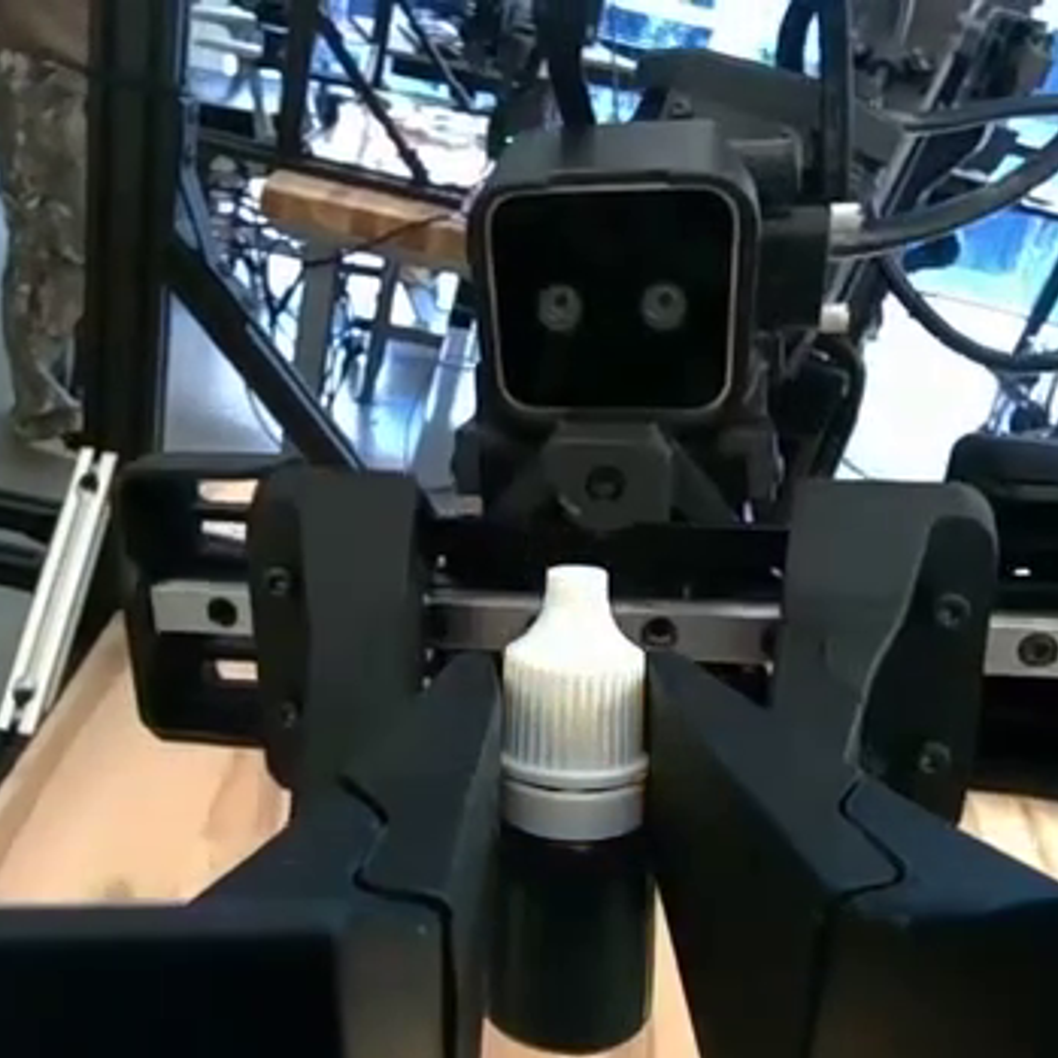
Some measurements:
the white cap width ... 0.013 m.
the white cap len ... 0.028 m.
the white cap z distance from camera ... 0.094 m.
